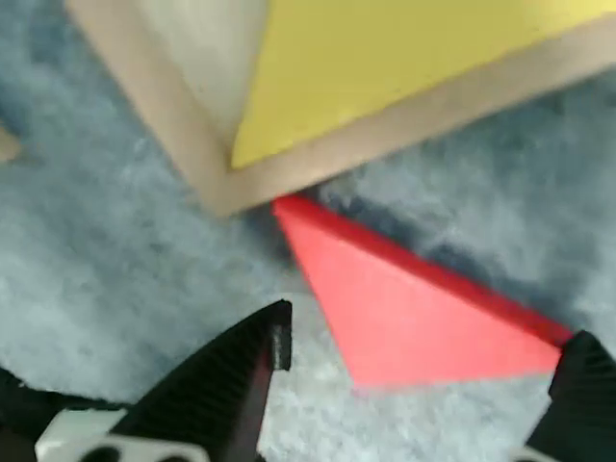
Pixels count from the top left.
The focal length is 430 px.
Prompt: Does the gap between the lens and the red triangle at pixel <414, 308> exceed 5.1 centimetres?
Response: yep

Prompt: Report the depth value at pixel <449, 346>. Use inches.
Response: It's 4.6 inches away.

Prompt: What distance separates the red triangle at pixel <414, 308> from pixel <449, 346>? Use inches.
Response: Best guess: 0.6 inches.

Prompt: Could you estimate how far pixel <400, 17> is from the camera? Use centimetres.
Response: Pixel <400, 17> sits about 7.7 centimetres away.

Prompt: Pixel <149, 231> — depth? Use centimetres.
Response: It's 12.1 centimetres away.

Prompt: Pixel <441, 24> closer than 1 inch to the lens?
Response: nope

